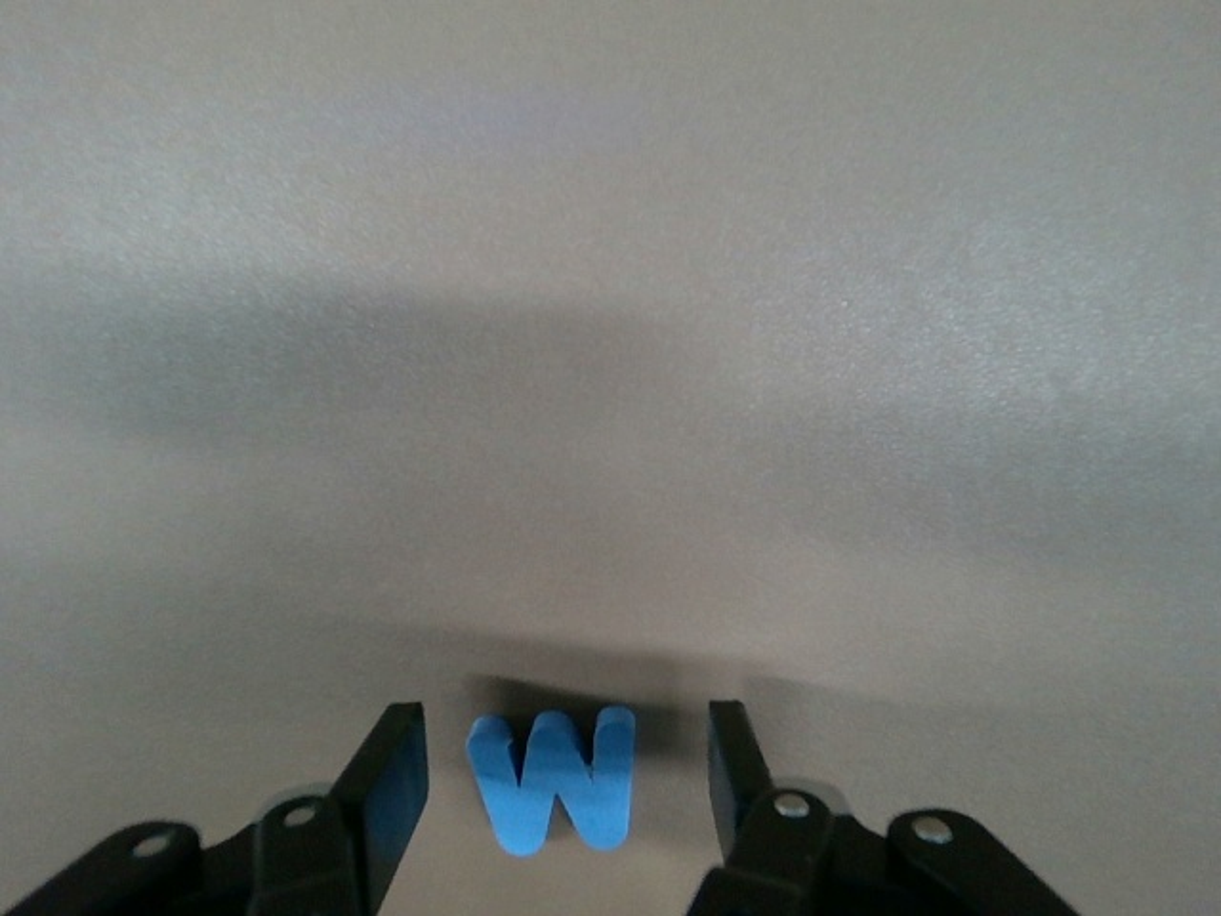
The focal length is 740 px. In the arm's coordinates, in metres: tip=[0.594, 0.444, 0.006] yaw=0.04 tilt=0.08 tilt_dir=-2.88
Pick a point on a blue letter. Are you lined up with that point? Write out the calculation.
Blue letter: at (592, 787)
Going straight down, the gripper lands at: (567, 725)
Offset right in the picture: about 0.005 m
Offset up in the picture: about -0.013 m
Picture right, in the arm's axes = (cos(yaw), sin(yaw)) = (cos(0.04), sin(0.04)) = (0.999, 0.040)
Picture up, in the arm's axes = (-sin(yaw), cos(yaw)) = (-0.040, 0.999)
Move = offset right * picture right + offset up * picture up = 0.005 * (0.999, 0.040) + (-0.013) * (-0.040, 0.999) = (0.006, -0.013) m
New position = tip + move = (0.594, 0.444) + (0.006, -0.013) = (0.600, 0.431) m
Distance to move = sqrt(0.006^2 + (-0.013)^2) = 0.014 m
Lined up (within 0.02 m)? 0.014 < 0.02, so yes
